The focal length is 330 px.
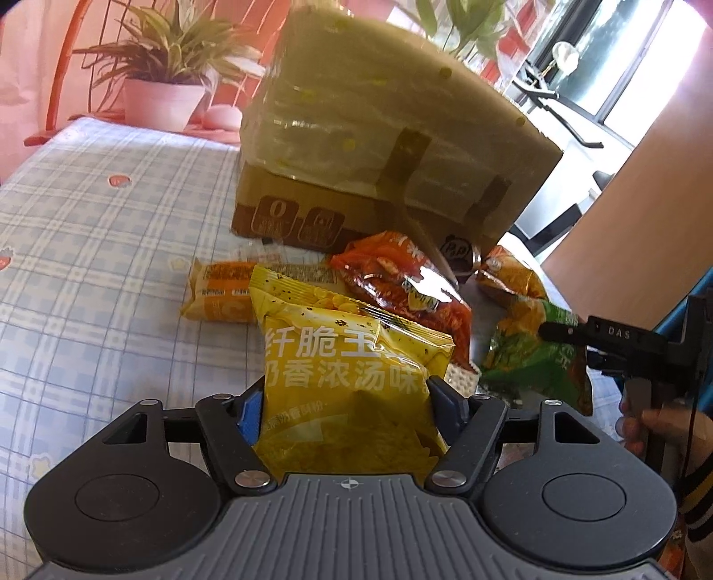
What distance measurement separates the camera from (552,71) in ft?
4.153

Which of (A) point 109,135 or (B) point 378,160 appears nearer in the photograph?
(B) point 378,160

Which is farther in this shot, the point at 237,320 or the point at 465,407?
the point at 237,320

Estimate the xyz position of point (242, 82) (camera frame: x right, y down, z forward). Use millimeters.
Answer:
(-170, -347, 431)

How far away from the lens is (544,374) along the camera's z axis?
0.283m

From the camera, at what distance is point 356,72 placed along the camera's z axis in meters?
0.191

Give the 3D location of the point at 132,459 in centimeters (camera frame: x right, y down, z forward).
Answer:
(-4.9, 3.6, 5.7)

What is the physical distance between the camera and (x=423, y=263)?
0.245m

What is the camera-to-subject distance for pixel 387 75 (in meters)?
0.195

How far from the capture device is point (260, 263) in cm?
26.0

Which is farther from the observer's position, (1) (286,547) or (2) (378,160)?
(2) (378,160)

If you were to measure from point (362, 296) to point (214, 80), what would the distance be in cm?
44.9

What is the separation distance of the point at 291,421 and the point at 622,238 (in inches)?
28.03

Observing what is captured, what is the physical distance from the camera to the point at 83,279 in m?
0.185

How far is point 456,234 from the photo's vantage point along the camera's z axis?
1.072 ft

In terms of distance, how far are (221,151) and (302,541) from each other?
1.464ft

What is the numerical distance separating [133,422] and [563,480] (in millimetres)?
108

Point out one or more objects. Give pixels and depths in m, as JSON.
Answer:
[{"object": "red chip bag", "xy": [401, 286], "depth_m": 0.222}, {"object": "taped cardboard box", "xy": [383, 147], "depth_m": 0.240}, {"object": "checked counter", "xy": [103, 250], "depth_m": 0.209}, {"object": "orange cracker packet", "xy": [223, 295], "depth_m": 0.203}, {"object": "yellow chip bag", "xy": [348, 357], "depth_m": 0.118}]
